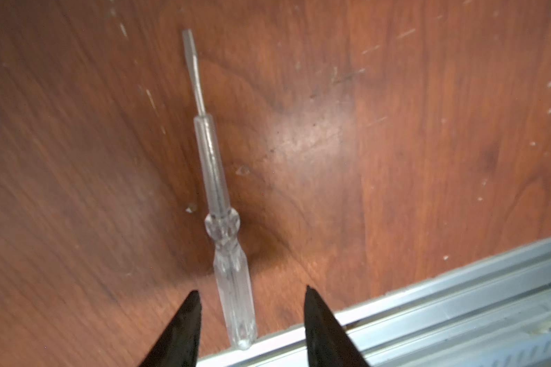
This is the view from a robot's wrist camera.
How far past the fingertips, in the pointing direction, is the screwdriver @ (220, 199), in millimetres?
12
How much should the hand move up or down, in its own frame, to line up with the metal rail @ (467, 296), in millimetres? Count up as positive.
-49
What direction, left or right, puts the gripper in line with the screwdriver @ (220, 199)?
left
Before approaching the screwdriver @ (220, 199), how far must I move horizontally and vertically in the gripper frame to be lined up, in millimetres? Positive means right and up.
[-14, 35]
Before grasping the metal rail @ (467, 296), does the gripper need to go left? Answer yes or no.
no
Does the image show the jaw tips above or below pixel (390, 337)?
above
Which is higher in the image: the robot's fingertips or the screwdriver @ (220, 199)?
the screwdriver @ (220, 199)
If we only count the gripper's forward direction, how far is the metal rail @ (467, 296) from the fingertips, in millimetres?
33
